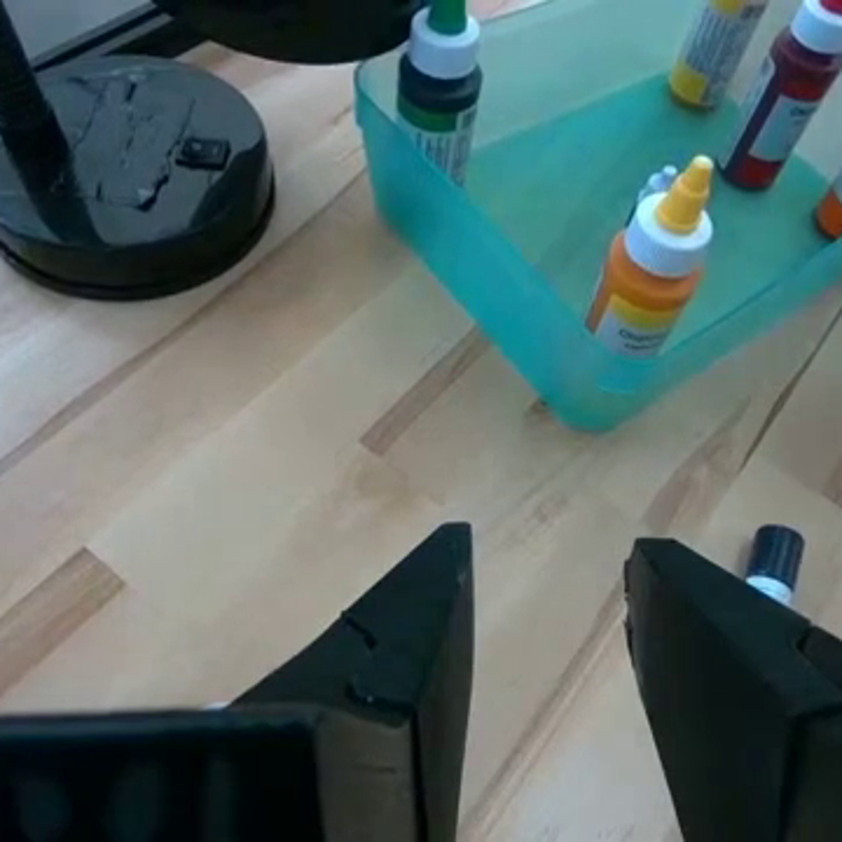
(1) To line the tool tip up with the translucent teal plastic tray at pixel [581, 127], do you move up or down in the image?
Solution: up
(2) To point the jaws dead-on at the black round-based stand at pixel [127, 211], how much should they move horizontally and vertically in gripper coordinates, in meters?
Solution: left 0.161 m, up 0.033 m
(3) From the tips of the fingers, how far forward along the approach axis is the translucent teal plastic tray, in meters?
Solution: about 0.353 m
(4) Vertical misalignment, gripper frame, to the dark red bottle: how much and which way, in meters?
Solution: up 0.101 m
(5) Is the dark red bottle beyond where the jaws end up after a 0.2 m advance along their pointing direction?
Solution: yes
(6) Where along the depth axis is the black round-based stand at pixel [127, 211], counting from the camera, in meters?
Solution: about 0.311 m
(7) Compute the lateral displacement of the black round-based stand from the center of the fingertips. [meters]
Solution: left 0.161 m
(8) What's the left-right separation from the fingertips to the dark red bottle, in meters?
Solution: right 0.134 m
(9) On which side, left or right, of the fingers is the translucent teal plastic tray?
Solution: right
